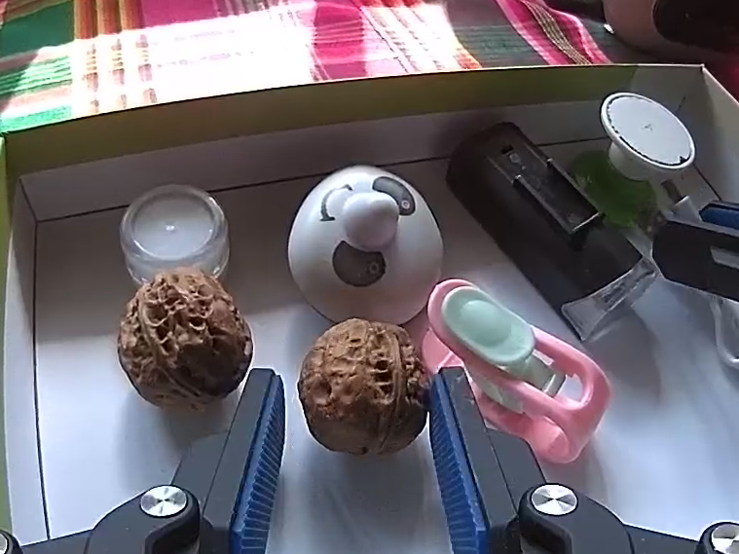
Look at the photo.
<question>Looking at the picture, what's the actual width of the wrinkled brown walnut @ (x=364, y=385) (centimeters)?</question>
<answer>2.6 cm</answer>
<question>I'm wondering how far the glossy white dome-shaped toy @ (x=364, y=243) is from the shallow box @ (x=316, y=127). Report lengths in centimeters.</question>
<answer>4.2 cm</answer>
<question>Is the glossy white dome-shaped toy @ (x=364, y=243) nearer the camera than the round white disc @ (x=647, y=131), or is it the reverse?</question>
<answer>The glossy white dome-shaped toy</answer>
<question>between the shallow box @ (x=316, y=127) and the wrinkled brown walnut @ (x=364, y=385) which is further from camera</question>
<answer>The shallow box</answer>
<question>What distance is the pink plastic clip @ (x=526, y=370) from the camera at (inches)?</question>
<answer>5.0 in</answer>
